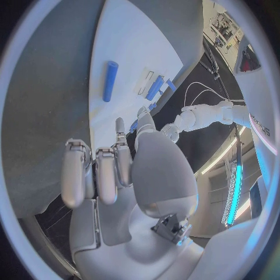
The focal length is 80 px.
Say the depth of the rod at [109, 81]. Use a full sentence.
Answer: In camera coordinates, the rod at [109, 81] has a depth of 9 cm.
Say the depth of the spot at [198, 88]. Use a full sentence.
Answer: In camera coordinates, the spot at [198, 88] has a depth of 53 cm.
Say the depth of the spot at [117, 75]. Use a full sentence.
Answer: In camera coordinates, the spot at [117, 75] has a depth of 10 cm.
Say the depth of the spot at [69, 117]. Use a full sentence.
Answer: In camera coordinates, the spot at [69, 117] has a depth of 9 cm.
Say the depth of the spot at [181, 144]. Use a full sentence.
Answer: In camera coordinates, the spot at [181, 144] has a depth of 106 cm.
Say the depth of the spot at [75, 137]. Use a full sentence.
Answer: In camera coordinates, the spot at [75, 137] has a depth of 13 cm.
